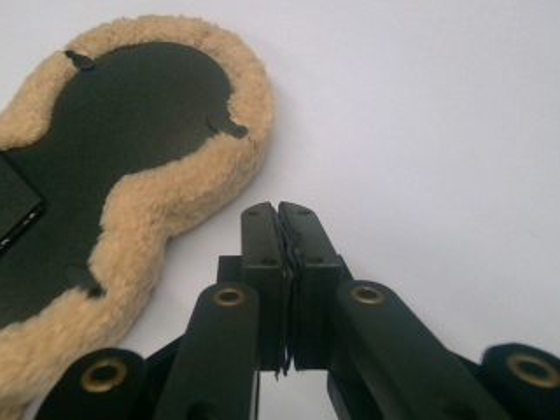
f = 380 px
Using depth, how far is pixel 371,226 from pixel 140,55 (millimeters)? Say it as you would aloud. One hundred forty-eight millimetres.
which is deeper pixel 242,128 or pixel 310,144 Pixel 310,144.
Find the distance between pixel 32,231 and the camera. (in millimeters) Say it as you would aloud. One hundred fifty-one millimetres.
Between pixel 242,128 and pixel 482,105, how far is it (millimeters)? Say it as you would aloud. One hundred forty-two millimetres.
